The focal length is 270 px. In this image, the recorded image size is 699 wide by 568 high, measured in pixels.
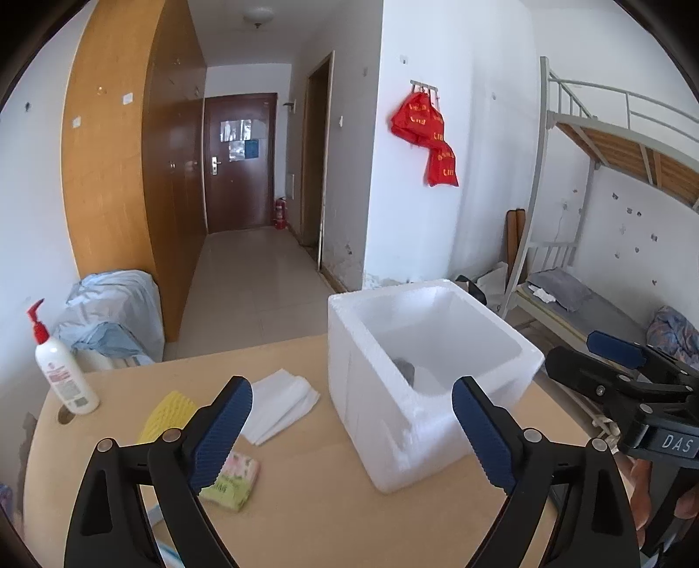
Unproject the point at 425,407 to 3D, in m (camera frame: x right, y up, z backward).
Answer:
(0.051, -0.071, -0.170)

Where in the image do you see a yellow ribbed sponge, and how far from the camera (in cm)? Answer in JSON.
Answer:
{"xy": [168, 414], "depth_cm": 25.3}

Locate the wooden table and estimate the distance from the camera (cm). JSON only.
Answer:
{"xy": [305, 502], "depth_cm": 23.0}

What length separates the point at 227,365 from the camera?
1.312ft

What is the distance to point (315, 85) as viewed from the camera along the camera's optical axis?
197.2 centimetres

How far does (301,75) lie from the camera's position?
7.192 feet

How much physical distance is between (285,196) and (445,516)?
3877 mm

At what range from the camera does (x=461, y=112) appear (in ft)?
4.291

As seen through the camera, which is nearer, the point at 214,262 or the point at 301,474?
the point at 301,474

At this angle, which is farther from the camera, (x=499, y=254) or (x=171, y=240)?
(x=499, y=254)

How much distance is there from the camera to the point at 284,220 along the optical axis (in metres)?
3.555

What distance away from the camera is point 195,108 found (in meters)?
2.015

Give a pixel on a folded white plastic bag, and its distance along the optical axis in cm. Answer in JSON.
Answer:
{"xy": [282, 403], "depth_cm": 32.7}

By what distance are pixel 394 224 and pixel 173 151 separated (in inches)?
68.60

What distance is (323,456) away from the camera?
28.3 cm

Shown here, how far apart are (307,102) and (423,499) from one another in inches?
115.44

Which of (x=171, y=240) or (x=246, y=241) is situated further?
(x=246, y=241)

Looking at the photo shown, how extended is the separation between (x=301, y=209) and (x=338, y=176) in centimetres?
110.8

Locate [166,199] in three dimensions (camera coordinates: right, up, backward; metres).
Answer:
(-1.262, 0.717, -1.419)

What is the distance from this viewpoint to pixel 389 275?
1.757 metres
